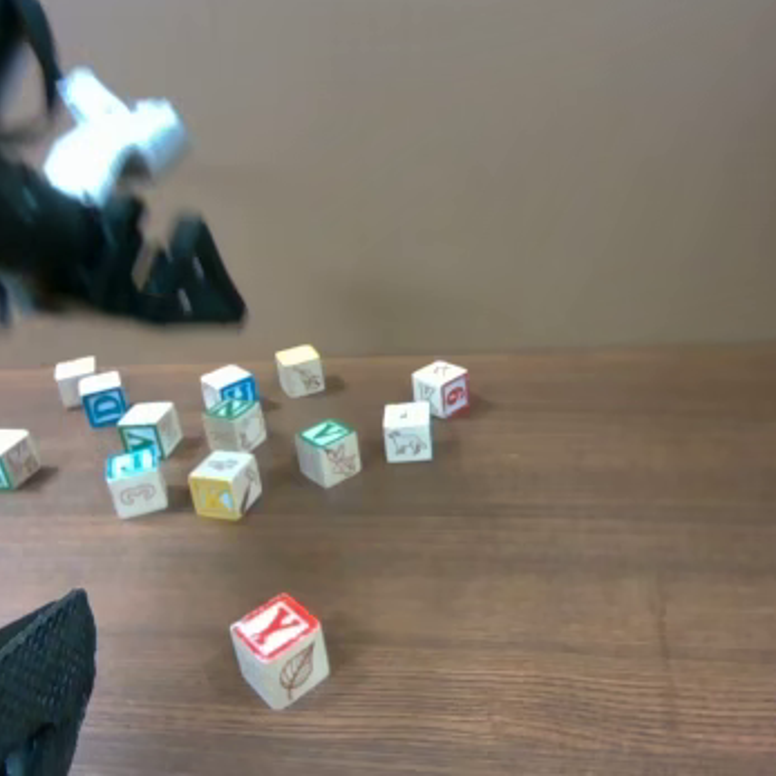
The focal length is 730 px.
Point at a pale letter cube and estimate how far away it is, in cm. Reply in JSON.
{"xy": [280, 649], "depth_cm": 30.5}
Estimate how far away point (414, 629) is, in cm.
35.0
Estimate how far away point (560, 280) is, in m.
0.618
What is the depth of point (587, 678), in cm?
31.6
